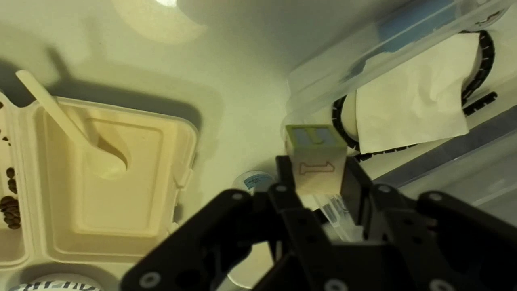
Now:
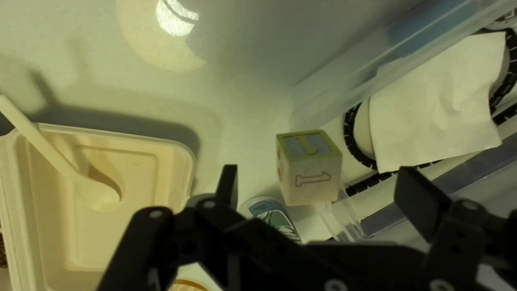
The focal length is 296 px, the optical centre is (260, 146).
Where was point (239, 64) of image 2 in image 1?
[242, 49]
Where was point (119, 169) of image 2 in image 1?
[126, 141]
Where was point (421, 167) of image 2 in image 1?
[397, 149]
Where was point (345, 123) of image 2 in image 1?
[334, 108]
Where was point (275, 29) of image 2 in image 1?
[277, 19]
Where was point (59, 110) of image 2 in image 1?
[72, 85]
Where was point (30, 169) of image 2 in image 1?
[46, 138]
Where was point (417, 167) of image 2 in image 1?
[395, 150]
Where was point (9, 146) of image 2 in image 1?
[29, 116]
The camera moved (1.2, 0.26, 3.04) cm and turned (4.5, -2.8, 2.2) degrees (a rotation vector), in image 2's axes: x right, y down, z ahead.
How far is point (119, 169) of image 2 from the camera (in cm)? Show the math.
Match in image 1: (126, 141)
Lens distortion: small
Without the rotation = (126, 141) rotated by (-4.5, 2.8, -2.2) degrees = (143, 169)
Disparity in x = 143 - 119 = 24 px
Pixels from centre = 143 - 260 = -117 px
Depth = (focal length * move right - pixels from centre * move ahead) / disparity = (296 * 1.2 - (-117) * 3.04) / 24 = (355.2 - (-355.68)) / 24 = 710.88 / 24 = 29.6 cm
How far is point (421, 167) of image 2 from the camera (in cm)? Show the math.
Match in image 1: (397, 149)
Lens distortion: small
Without the rotation = (397, 149) rotated by (-4.5, 2.8, -2.2) degrees = (416, 167)
Disparity in x = 416 - 421 = -5 px, too small to triangulate
Estimated depth: about 33.5 cm
